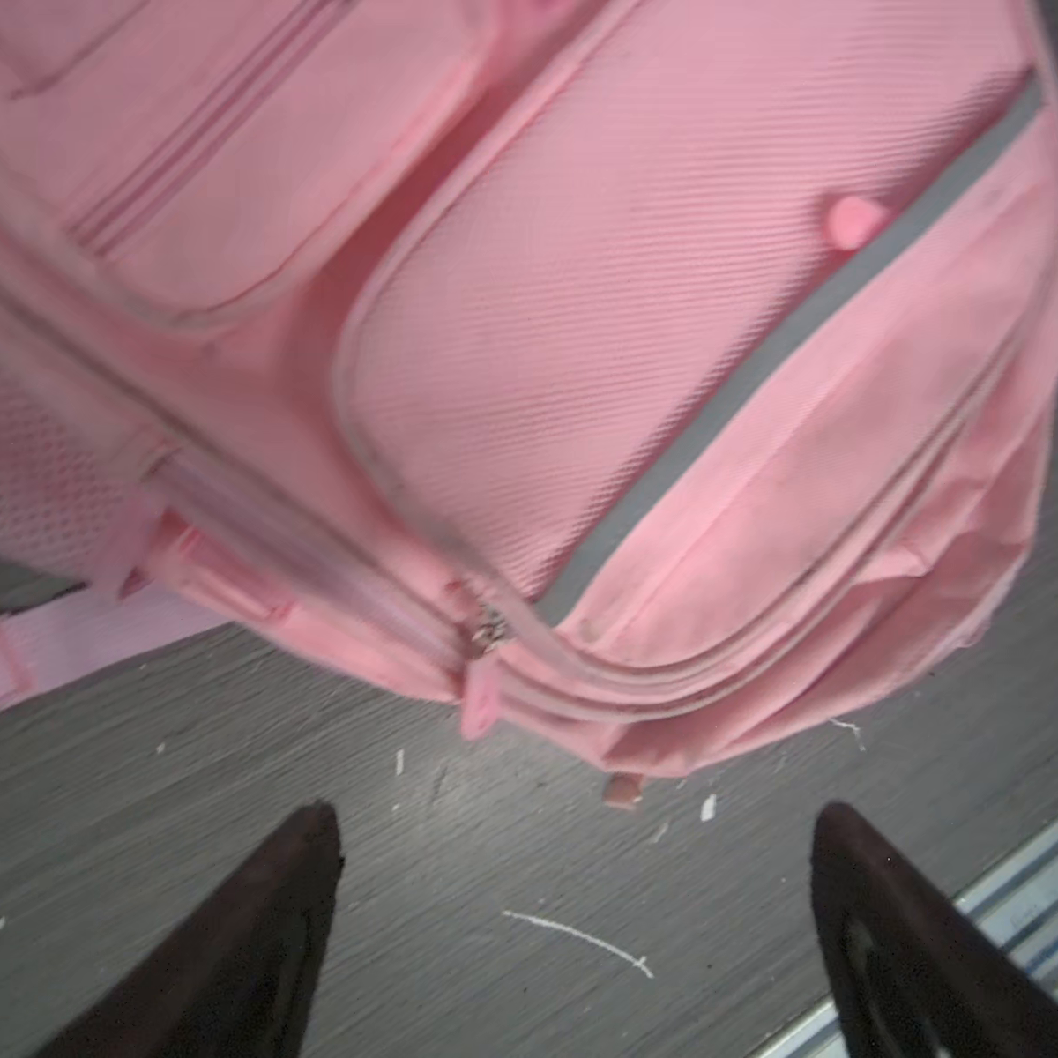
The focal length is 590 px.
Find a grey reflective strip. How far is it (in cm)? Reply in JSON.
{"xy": [965, 170], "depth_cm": 17.4}
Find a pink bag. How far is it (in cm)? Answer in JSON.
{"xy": [519, 343], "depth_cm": 15.5}
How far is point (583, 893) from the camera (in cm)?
25.2
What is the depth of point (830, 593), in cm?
20.8
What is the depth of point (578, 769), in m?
0.249
